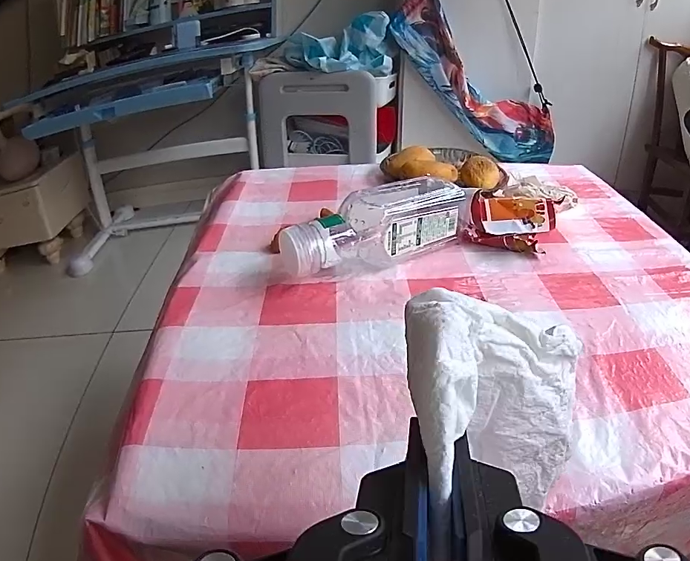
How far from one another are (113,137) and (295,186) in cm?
126.5

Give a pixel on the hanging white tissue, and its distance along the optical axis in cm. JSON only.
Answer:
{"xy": [488, 383], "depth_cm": 11.8}

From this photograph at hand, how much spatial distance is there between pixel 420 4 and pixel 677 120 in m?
0.933

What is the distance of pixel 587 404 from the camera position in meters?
0.231

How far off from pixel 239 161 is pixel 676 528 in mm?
1541

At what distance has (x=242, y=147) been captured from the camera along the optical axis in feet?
4.385

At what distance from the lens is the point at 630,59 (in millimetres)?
1145

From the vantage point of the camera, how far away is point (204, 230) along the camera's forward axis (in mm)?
442

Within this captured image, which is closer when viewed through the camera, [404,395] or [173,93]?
[404,395]

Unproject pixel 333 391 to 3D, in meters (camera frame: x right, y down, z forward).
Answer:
(-0.008, 0.063, 0.258)

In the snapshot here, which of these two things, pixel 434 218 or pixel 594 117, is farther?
pixel 594 117

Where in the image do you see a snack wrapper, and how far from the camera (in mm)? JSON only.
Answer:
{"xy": [506, 215], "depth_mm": 393}

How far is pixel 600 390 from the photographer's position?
9.43 inches

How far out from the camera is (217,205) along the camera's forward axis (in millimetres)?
495

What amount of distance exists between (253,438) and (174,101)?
0.927 m

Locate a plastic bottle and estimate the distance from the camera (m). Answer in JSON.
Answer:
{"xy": [385, 230], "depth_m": 0.345}

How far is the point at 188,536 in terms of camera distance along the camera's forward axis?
0.181m

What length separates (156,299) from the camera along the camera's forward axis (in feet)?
3.710

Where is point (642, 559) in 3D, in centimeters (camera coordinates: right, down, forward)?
(4.7, 4.6, 5.3)
